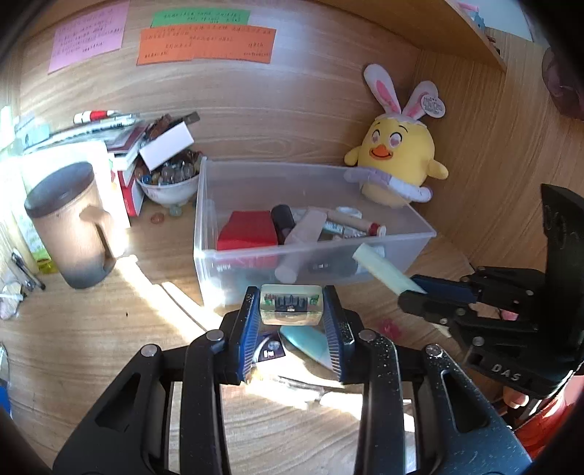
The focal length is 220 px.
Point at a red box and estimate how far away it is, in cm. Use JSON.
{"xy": [250, 230], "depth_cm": 22.6}
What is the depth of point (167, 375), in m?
0.063
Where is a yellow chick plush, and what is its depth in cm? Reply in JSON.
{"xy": [398, 160], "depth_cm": 32.7}
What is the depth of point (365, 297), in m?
0.236
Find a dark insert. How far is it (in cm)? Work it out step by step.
Pixel: (292, 304)
Opposite edges: (275, 302), (307, 305)
Size in pixels = √((307 − 275)² + (305 − 302)²) = 32 px
Physical size ≈ 1.7 cm
Distance from the camera = focal length × physical size ÷ size in pixels = 220 × 1.7 ÷ 32 = 11.7 cm
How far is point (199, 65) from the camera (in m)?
0.239
